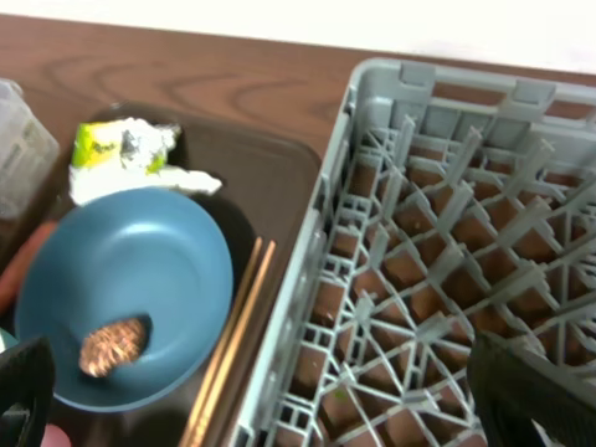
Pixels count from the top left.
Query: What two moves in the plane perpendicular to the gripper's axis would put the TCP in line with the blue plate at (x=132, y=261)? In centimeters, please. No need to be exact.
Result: 14 left / 14 down
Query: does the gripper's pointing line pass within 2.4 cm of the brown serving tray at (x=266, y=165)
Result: nope
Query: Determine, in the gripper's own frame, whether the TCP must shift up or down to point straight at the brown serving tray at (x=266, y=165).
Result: down
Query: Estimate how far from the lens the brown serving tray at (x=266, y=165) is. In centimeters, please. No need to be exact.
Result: 45
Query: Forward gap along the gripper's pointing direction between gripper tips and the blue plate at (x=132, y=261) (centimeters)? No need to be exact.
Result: 29
